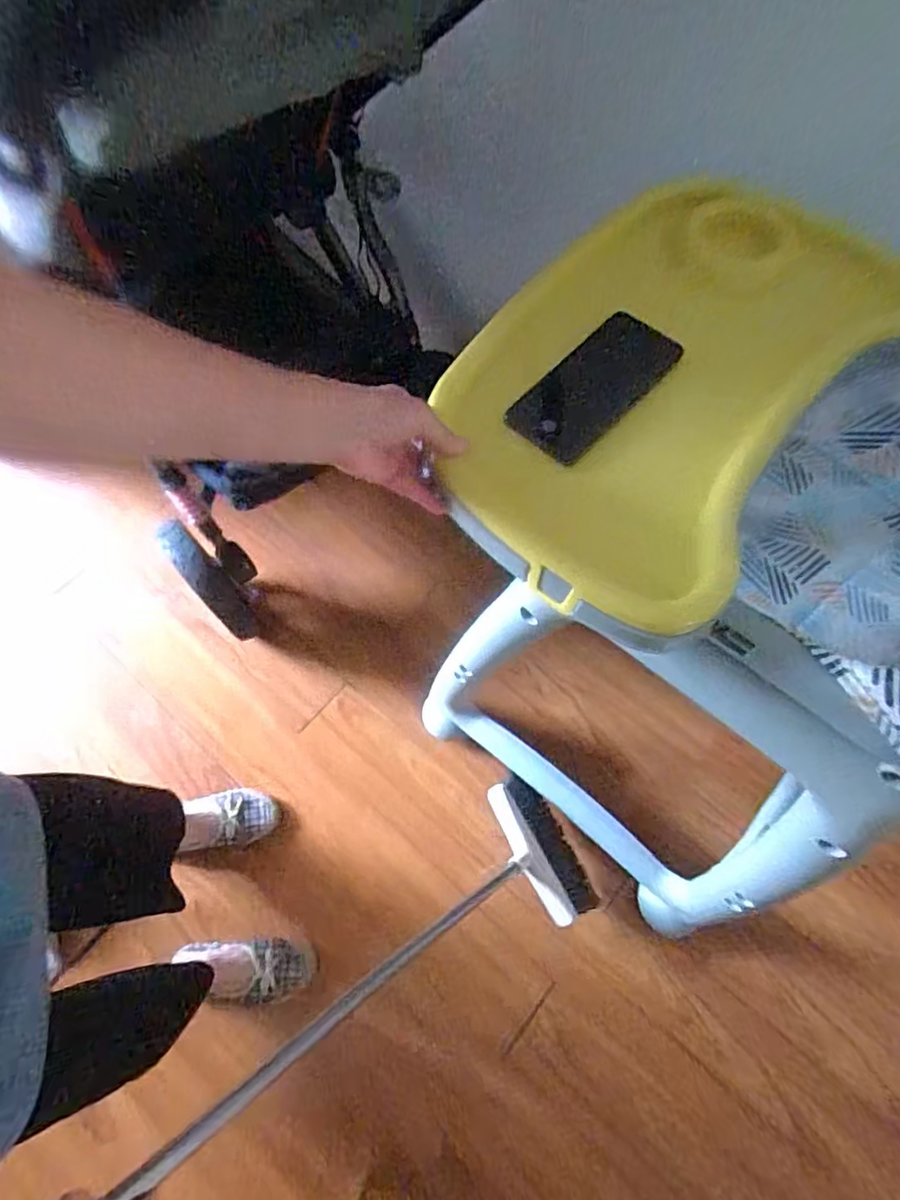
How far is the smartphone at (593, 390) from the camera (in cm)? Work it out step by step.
Edges: (533, 445), (654, 328)
Actual size parallel to the image plane ≈ 14.6 cm
Apparent size = √((654 - 533)² + (445 - 328)²) = 168 px
Focal length ≈ 600 px
Distance = focal length · actual size / apparent size = 600 · 14.6 / 168 = 52.1 cm
